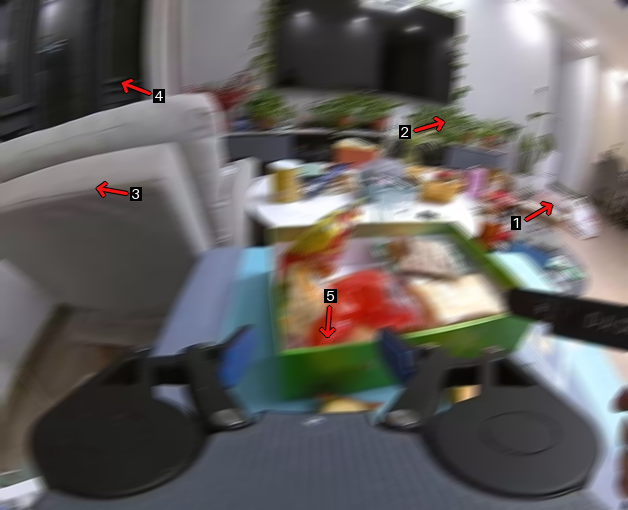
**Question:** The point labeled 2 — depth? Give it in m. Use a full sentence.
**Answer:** The distance from the camera to the point labeled 2 is 2.17 m.

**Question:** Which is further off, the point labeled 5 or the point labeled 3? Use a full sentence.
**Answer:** Checking the point labeled 5 against the point labeled 3, the farther from the camera turns out to be the point labeled 3.

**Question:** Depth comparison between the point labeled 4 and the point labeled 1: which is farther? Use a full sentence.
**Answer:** In terms of distance to the camera, between the point labeled 4 and the point labeled 1 the larger belongs to the point labeled 1.

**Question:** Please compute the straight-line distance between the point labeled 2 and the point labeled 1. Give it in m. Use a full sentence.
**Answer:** As the crow flies, the point labeled 2 to the point labeled 1 is 1.26 m.

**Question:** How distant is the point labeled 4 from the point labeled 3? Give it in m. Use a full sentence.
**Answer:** The straight-line distance between the point labeled 3 and the point labeled 4 is 1.77 m.

